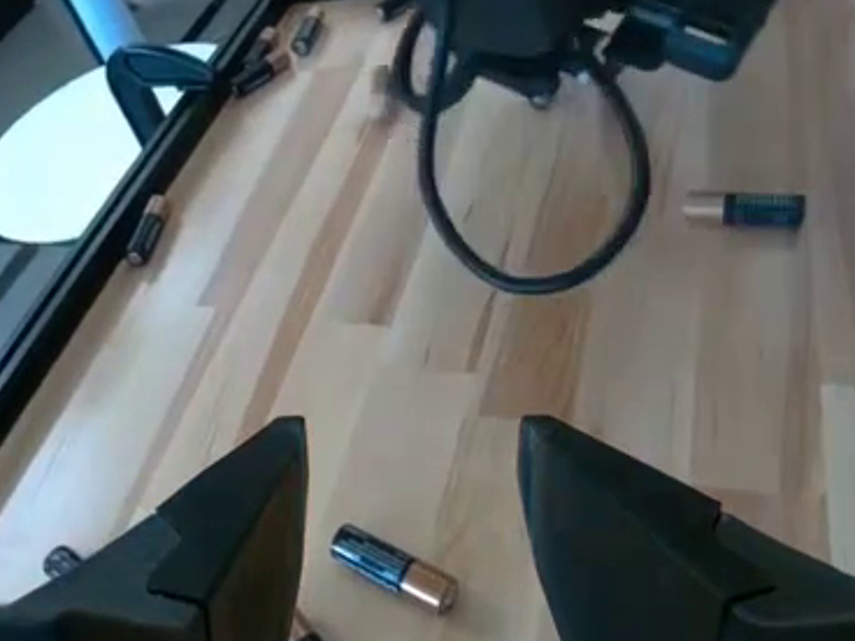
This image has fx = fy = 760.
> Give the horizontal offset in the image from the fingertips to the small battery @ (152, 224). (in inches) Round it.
5 inches to the left
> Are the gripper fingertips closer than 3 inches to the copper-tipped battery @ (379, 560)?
nope
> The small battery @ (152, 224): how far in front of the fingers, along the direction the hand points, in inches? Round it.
14 inches
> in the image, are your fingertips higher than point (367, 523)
yep
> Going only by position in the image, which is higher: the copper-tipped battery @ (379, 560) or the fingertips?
the fingertips
